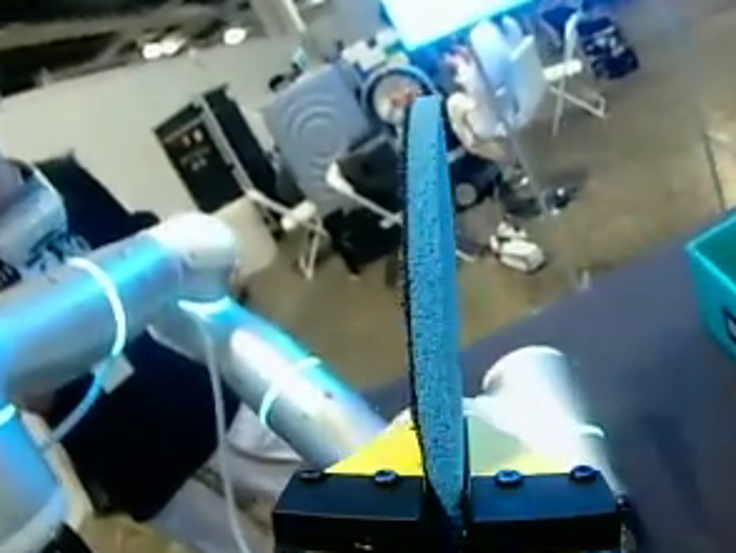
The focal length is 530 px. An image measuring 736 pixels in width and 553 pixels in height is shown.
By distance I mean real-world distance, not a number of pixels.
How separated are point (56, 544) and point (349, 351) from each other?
176.0 centimetres

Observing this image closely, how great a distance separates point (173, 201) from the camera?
15.976ft

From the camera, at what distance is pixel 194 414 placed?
0.995 metres

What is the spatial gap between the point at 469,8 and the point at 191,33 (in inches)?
224.70

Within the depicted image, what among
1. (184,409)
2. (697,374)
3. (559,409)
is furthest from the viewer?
(184,409)

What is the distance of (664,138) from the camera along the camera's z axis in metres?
2.809

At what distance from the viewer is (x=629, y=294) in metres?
0.770

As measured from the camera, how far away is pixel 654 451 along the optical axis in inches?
20.65

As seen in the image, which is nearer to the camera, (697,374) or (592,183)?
(697,374)

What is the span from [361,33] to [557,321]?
222.48 inches

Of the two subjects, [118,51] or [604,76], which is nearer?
[604,76]

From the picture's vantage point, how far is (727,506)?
0.410 meters

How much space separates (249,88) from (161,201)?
6.534 ft

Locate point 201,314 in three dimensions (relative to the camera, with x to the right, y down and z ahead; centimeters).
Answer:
(-20.1, 4.7, 61.4)

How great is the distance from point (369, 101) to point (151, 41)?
4.114 m

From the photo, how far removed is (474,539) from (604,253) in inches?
95.38

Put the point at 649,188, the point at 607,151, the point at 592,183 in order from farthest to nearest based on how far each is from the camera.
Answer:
1. the point at 607,151
2. the point at 592,183
3. the point at 649,188

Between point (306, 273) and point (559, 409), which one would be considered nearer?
point (559, 409)

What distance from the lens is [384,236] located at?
3.285 m

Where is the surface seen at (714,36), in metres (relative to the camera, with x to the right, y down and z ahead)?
(3.034, -2.115, 3.581)

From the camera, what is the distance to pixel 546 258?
249.7cm

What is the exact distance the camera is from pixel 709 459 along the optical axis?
0.468 m

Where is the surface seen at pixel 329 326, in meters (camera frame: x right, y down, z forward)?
(-0.234, 0.299, 3.145)
